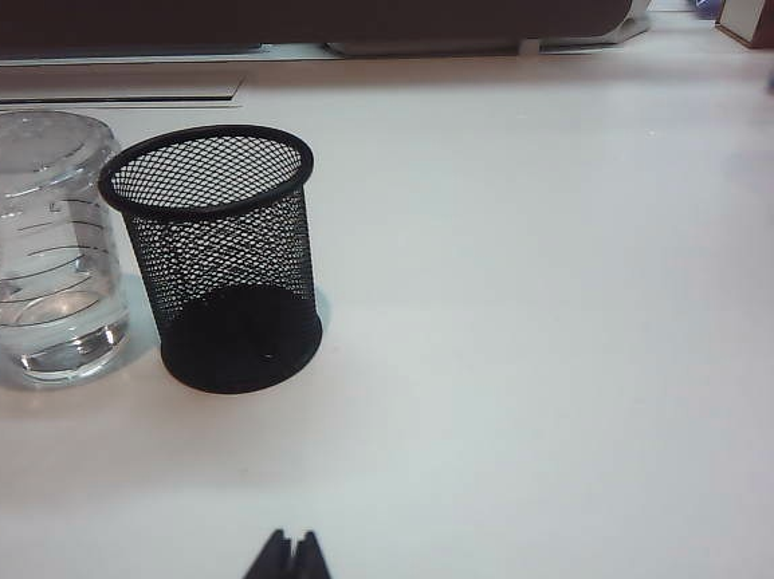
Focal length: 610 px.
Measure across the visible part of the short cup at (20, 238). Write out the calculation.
Actual span ≈ 12.6 cm
Edges: (13, 111), (29, 381)
Span in pixels = sqrt((29 - 13)^2 + (381 - 111)^2) = 270 px
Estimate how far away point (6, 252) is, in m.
0.244
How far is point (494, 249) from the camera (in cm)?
38.1
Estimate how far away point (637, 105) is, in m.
0.572
